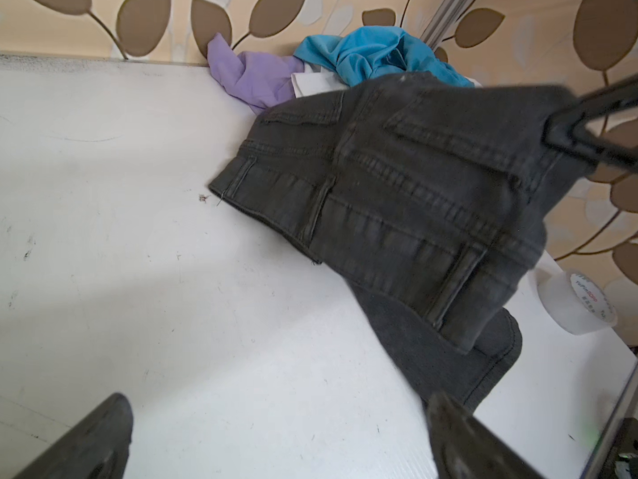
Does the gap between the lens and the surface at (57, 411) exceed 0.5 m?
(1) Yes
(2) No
(2) No
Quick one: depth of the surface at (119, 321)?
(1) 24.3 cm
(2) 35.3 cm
(1) 24.3 cm
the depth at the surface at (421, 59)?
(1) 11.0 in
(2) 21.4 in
(2) 21.4 in
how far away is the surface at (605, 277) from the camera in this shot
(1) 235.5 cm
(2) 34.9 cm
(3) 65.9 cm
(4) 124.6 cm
(3) 65.9 cm
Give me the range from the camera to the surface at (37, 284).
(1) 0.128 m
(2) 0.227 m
(2) 0.227 m
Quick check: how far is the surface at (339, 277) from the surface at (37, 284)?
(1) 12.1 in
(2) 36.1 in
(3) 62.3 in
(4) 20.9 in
(1) 12.1 in
